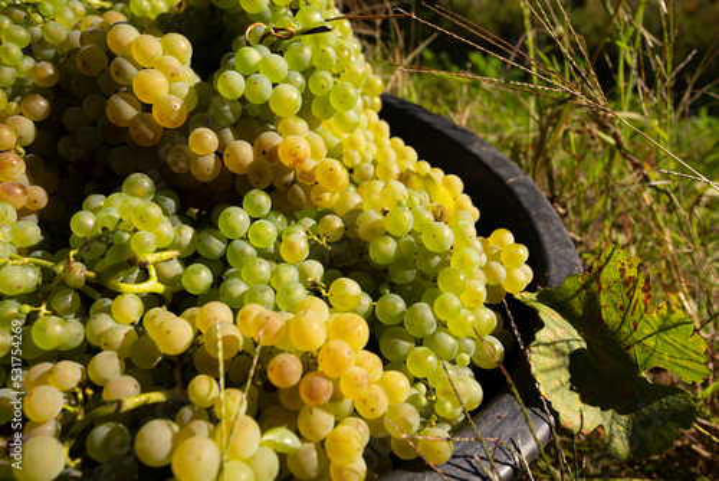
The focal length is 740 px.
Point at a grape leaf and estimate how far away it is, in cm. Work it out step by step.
Position in the image: (616, 357)
Edge pixels: (574, 275), (662, 451)
Apparent size = √((662 - 574)² + (451 - 275)²) = 197 px
True size ≈ 8.3 cm
Depth = focal length · true size / apparent size = 740 · 8.3 / 197 = 31.2 cm
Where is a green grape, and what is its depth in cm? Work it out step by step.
Position in the image: (156, 442)
Edge pixels: (147, 465), (164, 419)
Apparent size = √((164 - 147)² + (465 - 419)²) = 49 px
True size ≈ 1.5 cm
Depth = focal length · true size / apparent size = 740 · 1.5 / 49 = 22.7 cm
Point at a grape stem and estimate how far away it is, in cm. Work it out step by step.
Position in the image: (120, 409)
Edge pixels: (68, 434), (180, 389)
Apparent size = √((180 - 68)² + (434 - 389)²) = 121 px
True size ≈ 3.7 cm
Depth = focal length · true size / apparent size = 740 · 3.7 / 121 = 22.6 cm
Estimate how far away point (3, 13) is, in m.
0.31
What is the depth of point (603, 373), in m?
0.31
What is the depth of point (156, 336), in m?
0.25
